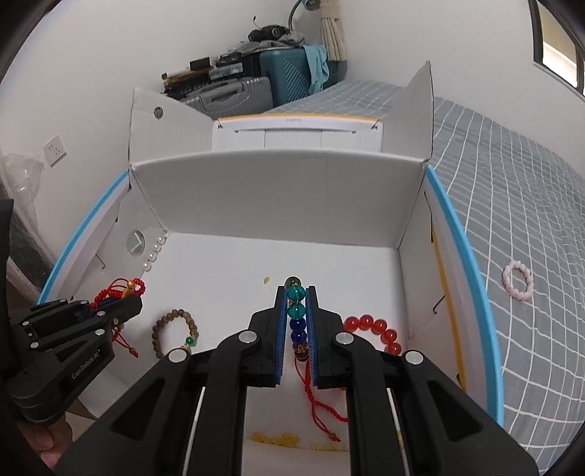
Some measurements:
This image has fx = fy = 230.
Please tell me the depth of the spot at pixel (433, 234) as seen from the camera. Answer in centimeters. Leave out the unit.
15.6
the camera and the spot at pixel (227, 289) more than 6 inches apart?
yep
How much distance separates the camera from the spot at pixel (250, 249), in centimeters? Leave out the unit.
27.0
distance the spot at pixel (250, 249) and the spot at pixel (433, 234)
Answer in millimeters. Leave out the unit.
202
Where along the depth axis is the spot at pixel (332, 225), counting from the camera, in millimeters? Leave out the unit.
246
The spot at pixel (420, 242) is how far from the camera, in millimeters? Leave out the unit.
186
